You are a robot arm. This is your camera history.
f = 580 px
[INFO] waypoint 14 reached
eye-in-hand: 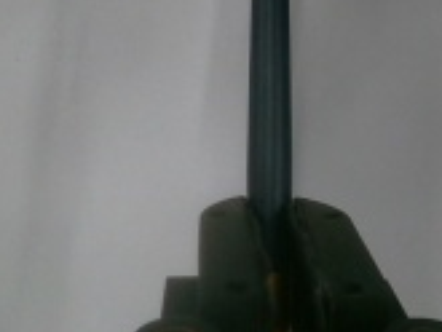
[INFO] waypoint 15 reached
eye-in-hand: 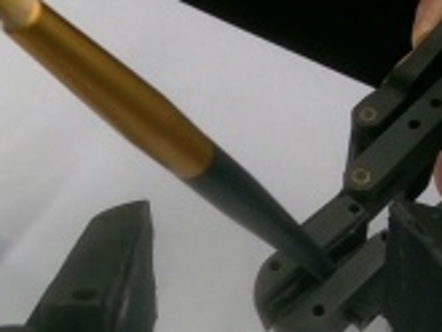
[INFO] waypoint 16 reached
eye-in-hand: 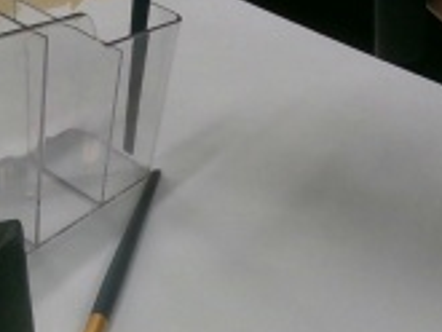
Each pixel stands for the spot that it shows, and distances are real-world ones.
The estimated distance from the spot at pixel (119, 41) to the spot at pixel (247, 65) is 235 mm.
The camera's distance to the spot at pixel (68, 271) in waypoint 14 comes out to 183 mm.
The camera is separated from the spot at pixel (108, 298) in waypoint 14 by 183 mm.
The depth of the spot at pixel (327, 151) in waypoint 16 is 370 mm.
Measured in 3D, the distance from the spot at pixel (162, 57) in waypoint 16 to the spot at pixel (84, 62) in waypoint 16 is 54 mm.
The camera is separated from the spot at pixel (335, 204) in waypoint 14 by 197 mm.
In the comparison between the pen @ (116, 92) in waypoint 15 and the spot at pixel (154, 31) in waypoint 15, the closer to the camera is the pen @ (116, 92) in waypoint 15.
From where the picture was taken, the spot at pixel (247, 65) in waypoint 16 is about 452 mm away.
